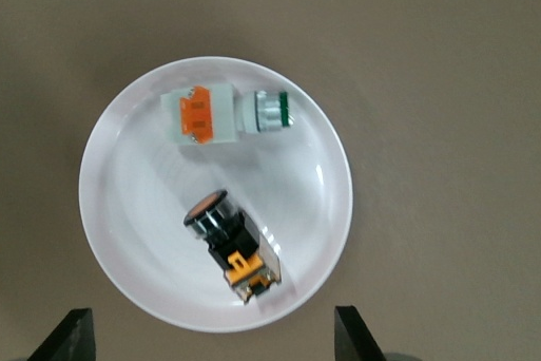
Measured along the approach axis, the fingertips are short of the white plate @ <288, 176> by 120 millimeters.
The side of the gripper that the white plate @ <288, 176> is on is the right.
